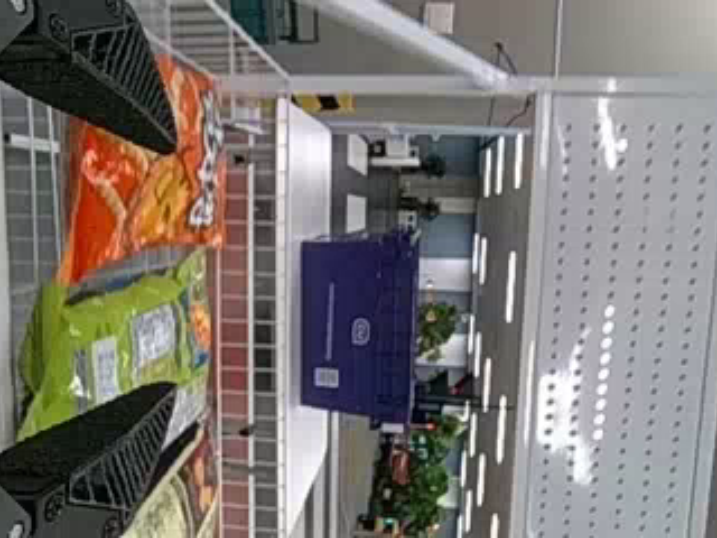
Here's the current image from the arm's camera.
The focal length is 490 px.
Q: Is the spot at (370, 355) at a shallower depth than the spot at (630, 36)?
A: Yes.
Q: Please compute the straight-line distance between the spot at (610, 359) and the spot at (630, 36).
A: About 1.96 m.
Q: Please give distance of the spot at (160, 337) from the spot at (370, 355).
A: About 1.06 m.
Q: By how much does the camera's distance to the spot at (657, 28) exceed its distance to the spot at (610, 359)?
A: About 1.42 m.
